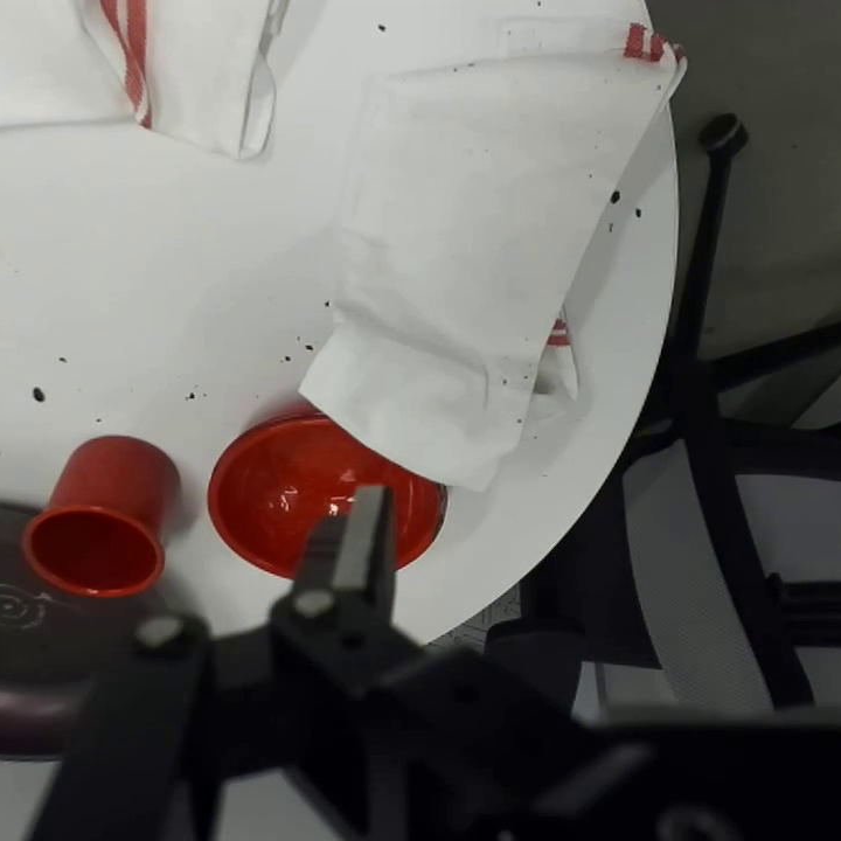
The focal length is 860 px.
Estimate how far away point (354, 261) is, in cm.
51.6
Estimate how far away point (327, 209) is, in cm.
50.4
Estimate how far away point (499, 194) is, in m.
0.47
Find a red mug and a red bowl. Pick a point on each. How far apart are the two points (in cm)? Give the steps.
Red mug: pixel (92, 541), depth: about 60.2 cm
Red bowl: pixel (294, 465), depth: about 62.1 cm
Gap in the image plane: about 14.8 cm
Depth gap = 62.1 - 60.2 = 1.9 cm
Straight-line distance = sqrt(gap in the image plane^2 + depth gap^2) = sqrt(14.8^2 + 1.9^2) = 14.9 cm
